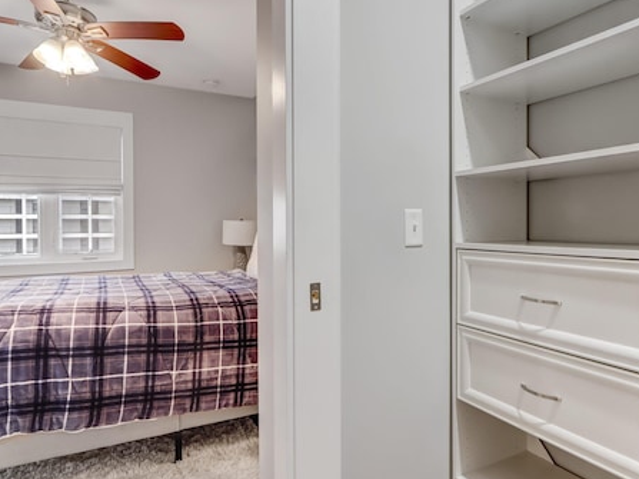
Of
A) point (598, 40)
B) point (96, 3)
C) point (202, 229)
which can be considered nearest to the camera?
point (598, 40)

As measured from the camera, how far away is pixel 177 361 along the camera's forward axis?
81.0 inches

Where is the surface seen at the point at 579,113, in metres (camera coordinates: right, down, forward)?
(0.87, -0.42, 1.45)

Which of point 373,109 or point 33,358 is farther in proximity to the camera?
point 33,358

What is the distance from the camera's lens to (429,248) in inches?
55.7

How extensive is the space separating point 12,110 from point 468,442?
4.05m

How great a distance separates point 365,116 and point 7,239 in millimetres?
3701

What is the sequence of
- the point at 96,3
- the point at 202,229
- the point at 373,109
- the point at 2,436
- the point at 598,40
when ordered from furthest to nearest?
the point at 202,229 > the point at 96,3 > the point at 2,436 > the point at 373,109 > the point at 598,40

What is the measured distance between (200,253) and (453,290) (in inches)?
132

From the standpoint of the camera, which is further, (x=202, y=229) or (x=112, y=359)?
(x=202, y=229)

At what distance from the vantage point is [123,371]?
1.97 meters

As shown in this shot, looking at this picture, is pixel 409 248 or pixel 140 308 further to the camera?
pixel 140 308

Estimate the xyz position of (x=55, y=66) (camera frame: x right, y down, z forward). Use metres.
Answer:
(-1.51, -0.99, 2.46)

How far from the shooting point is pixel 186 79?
392cm

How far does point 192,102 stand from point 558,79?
3.65 meters

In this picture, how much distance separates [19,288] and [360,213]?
7.39 ft

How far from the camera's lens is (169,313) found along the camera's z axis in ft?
6.86

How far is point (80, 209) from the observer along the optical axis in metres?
3.95

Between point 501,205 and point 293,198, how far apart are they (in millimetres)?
829

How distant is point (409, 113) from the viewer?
135 centimetres

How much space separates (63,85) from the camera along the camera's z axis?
3.72 m

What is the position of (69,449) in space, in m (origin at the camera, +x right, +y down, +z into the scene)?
(-1.12, 0.94, 1.97)

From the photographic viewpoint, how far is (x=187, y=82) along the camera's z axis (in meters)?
4.00
